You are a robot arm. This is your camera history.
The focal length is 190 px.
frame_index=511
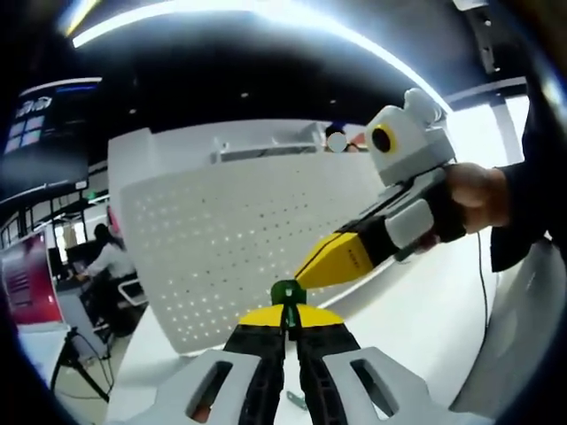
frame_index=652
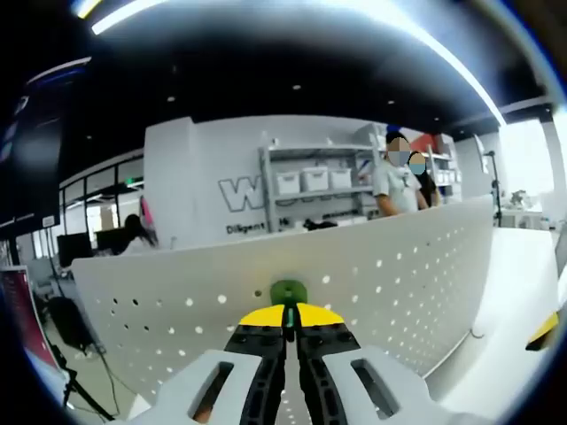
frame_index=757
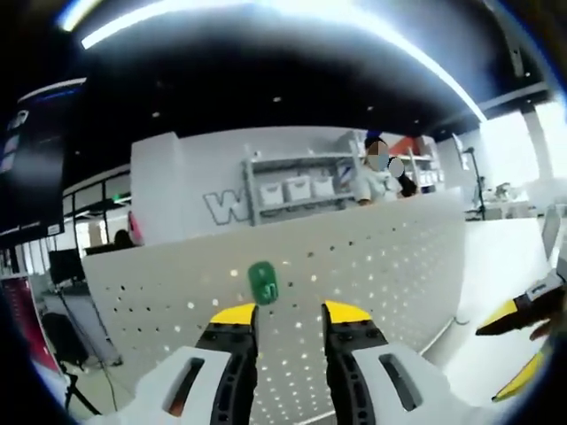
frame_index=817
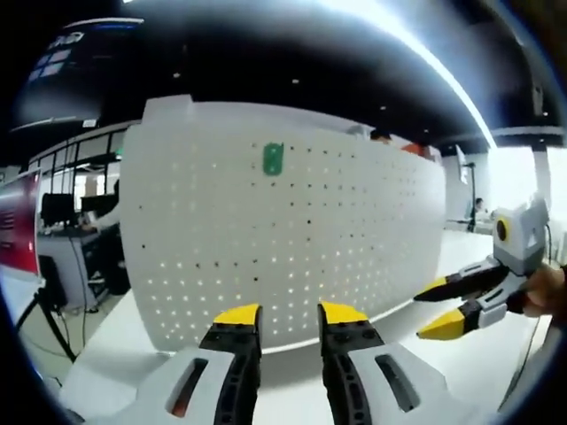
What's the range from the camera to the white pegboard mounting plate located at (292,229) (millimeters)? 257
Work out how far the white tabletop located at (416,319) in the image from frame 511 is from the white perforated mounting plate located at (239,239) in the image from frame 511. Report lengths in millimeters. 389
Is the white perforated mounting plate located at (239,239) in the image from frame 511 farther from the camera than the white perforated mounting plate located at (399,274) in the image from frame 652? Yes.
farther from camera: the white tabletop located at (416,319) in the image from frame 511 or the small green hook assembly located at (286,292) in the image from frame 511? white tabletop
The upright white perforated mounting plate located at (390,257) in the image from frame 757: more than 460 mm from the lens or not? No.
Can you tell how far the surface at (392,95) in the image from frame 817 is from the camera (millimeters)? 2160
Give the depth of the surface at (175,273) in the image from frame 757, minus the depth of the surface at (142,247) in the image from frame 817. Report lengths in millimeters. -44
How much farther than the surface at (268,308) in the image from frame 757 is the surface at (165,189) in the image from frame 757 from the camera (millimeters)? 1982
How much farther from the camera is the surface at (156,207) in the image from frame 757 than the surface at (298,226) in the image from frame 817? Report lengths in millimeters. 1842
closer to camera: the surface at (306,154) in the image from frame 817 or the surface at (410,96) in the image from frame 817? surface at (306,154) in the image from frame 817
